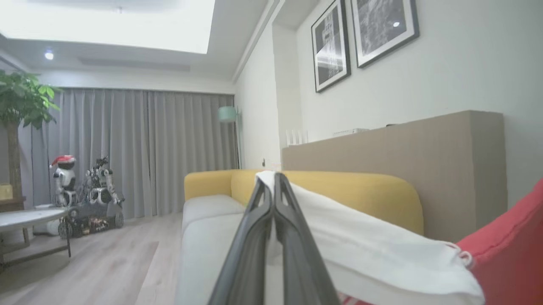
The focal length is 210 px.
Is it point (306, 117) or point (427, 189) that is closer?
point (427, 189)

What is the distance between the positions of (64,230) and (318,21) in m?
3.569

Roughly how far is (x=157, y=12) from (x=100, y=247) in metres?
2.672

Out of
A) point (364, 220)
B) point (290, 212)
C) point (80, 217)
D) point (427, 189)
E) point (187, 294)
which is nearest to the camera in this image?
point (290, 212)

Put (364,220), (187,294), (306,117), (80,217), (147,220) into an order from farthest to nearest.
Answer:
1. (147,220)
2. (80,217)
3. (306,117)
4. (187,294)
5. (364,220)

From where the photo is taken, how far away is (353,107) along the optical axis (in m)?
1.525

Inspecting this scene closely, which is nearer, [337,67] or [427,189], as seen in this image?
[427,189]

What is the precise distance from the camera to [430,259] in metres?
0.111

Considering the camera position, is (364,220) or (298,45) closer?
(364,220)

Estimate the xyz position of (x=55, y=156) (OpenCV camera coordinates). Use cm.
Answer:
(-320.8, -7.5, 292.0)

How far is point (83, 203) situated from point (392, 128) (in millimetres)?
3603

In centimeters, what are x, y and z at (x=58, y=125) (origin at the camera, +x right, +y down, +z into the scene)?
(-321.9, -55.1, 297.1)

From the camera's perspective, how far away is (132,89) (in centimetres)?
336.0

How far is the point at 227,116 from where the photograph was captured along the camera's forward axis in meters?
3.360

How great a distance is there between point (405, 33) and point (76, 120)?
4.230 m

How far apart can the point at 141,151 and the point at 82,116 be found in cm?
100.3

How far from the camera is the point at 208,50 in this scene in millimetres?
2996

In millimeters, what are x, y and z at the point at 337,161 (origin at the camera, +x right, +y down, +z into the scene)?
(415, 0, 1310)

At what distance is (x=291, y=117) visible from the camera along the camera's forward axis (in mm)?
2172

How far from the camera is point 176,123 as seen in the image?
142.04 inches

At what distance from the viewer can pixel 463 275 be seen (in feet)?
0.339

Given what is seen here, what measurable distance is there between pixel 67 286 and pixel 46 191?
2.434 m

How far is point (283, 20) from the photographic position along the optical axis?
2113 millimetres
